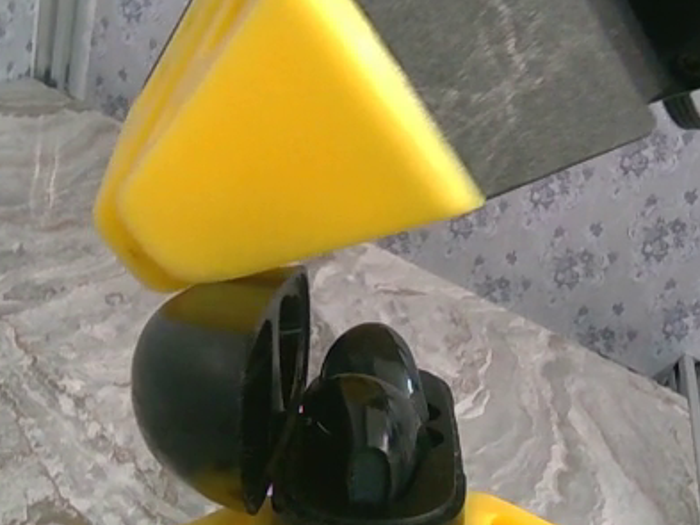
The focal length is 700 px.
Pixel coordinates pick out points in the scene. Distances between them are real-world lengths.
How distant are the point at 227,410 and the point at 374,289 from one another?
53.5cm

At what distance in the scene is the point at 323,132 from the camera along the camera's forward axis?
76 mm

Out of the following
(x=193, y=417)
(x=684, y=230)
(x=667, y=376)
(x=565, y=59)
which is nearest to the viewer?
(x=193, y=417)

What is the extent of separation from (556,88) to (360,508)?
55mm

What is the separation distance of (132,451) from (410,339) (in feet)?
0.808

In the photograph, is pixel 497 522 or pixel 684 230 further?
pixel 684 230

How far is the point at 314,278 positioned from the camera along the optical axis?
0.586 m

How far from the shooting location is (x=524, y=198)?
67.9cm

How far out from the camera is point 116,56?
2.521ft

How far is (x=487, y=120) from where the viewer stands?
81mm

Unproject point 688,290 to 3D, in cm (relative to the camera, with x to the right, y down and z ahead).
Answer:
(32.3, 2.7, 66.2)

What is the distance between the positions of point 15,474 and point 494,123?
0.348 metres

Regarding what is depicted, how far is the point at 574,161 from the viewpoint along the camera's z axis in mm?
88

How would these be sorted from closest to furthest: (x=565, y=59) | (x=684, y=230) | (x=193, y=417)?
(x=193, y=417), (x=565, y=59), (x=684, y=230)

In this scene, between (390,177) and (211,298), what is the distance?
2.4cm

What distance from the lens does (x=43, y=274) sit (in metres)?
0.479

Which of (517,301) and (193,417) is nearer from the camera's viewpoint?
(193,417)

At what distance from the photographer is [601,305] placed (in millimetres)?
697

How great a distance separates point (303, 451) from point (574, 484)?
45.6 centimetres

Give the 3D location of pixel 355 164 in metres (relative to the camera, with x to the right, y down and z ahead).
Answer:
(0.001, -0.011, 0.077)

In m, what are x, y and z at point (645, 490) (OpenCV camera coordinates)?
(0.214, 0.165, 0.499)

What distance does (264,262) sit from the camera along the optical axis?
3.30 inches

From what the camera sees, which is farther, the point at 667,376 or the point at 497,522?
the point at 667,376
